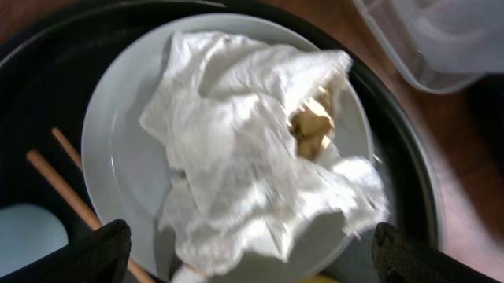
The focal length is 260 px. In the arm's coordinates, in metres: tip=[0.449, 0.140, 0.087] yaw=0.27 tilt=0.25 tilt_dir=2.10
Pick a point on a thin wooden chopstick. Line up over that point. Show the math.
Thin wooden chopstick: at (35, 158)
Spot straight below the gripper: (255, 190)
Gap right in the picture ≈ -0.166 m
Gap up in the picture ≈ 0.002 m
Picture right, in the arm's axes = (cos(yaw), sin(yaw)) = (cos(0.27), sin(0.27)) = (0.964, 0.267)
Picture up, in the arm's axes = (-sin(yaw), cos(yaw)) = (-0.267, 0.964)
Move = gap right × picture right + gap up × picture up = -0.166 × (0.964, 0.267) + 0.002 × (-0.267, 0.964) = (-0.161, -0.042) m
New position = tip + move = (0.449, 0.140) + (-0.161, -0.042) = (0.288, 0.098) m
Length of the move = √((-0.161)² + (-0.042)²) = 0.166 m
Lined up already (within 0.02 m)? 0.166 ≥ 0.02, so no
